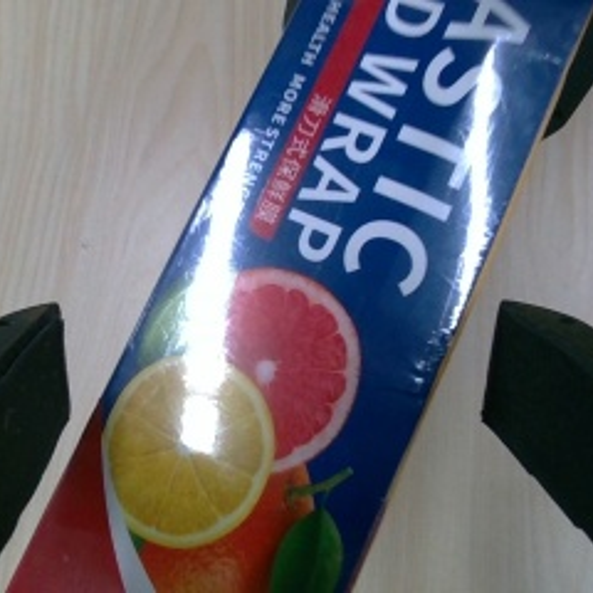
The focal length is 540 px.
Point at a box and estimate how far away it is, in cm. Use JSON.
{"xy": [231, 475], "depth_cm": 8.9}
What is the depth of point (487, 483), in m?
0.207
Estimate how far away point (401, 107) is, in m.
0.096
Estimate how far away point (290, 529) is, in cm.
8.7
